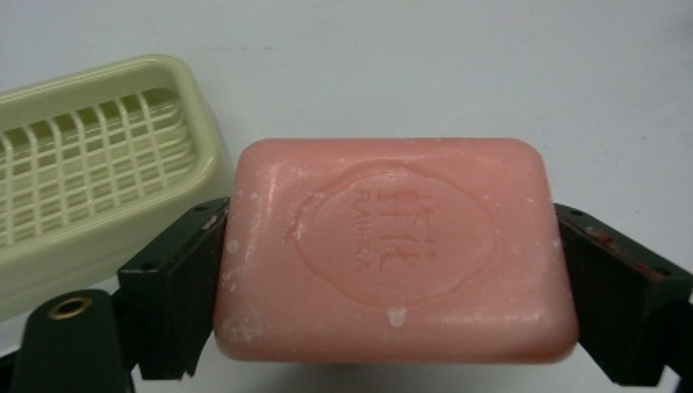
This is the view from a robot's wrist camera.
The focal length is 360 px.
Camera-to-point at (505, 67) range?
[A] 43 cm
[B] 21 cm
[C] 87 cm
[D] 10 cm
[B]
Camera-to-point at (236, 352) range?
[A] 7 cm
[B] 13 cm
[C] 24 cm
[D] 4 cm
[A]
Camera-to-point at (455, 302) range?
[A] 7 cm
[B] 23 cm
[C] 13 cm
[A]
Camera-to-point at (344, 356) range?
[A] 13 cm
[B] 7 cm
[B]
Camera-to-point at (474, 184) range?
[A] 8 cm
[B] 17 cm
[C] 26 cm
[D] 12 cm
[A]
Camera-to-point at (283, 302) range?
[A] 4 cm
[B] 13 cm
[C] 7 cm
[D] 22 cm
[C]
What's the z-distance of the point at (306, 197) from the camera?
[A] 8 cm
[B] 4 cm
[A]
